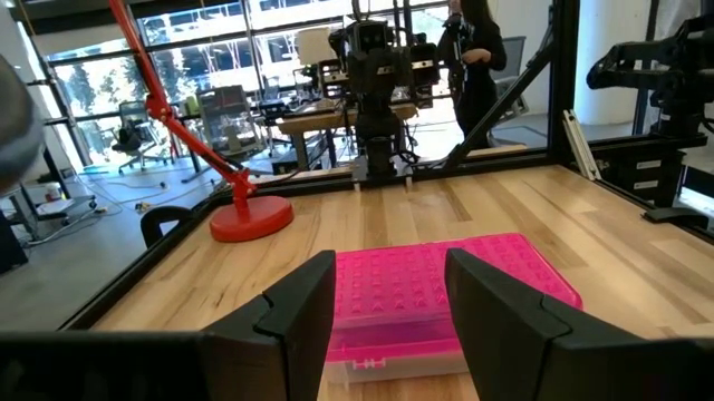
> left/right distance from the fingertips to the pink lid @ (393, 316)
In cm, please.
right by 1.5
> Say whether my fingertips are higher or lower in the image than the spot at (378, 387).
higher
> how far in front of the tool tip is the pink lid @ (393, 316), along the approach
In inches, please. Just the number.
5.2
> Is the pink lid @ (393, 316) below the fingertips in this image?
yes
